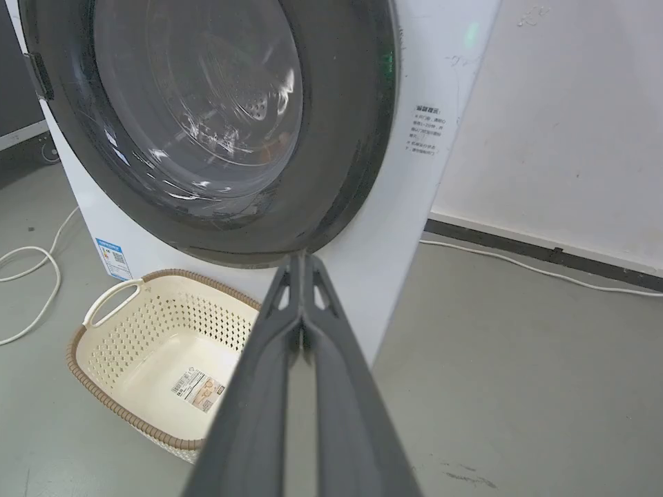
Depth reading at the point at [583, 83]? A rough figure will do. 72 cm
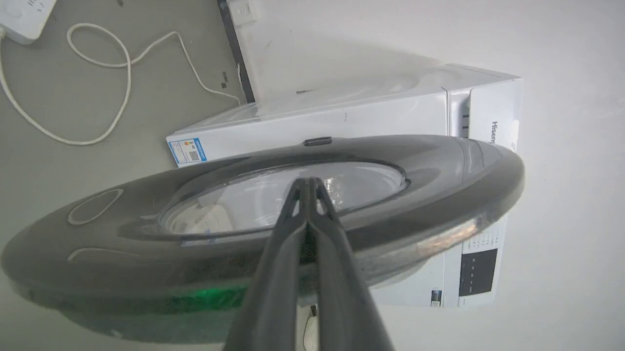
Depth reading at the point at [333, 72]? A rough figure will do. 102 cm
